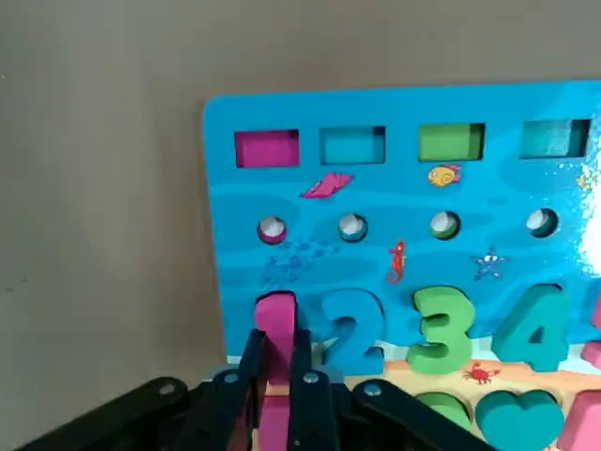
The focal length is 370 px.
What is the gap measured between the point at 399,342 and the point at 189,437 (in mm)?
107

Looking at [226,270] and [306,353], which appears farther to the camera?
[226,270]

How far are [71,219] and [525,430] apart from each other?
223mm

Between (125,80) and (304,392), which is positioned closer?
(304,392)

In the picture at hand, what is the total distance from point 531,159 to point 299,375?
0.12 meters

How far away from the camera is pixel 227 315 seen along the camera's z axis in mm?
160

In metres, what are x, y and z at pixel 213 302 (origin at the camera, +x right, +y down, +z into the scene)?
(-0.040, 0.035, 0.167)

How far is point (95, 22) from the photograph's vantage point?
0.14 m

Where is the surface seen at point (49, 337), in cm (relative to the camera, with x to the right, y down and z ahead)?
(-12.1, 5.4, 17.5)

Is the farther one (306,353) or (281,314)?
(281,314)

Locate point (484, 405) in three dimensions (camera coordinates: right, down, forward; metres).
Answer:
(0.084, 0.082, 0.164)

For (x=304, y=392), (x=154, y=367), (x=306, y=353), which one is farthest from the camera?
(x=154, y=367)

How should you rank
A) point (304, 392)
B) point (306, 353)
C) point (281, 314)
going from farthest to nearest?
point (281, 314) > point (306, 353) > point (304, 392)

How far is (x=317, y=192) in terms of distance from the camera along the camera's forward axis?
0.480 feet

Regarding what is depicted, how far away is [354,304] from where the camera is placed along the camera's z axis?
0.503 feet

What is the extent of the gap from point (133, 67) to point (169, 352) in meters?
0.13

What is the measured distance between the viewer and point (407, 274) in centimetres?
15.3

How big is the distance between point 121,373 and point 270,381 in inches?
3.10

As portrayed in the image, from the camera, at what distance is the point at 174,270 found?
0.16 m

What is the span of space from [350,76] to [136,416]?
13.1cm

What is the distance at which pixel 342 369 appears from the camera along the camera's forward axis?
6.30 inches

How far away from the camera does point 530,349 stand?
15.2 cm

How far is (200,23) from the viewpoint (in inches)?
5.42
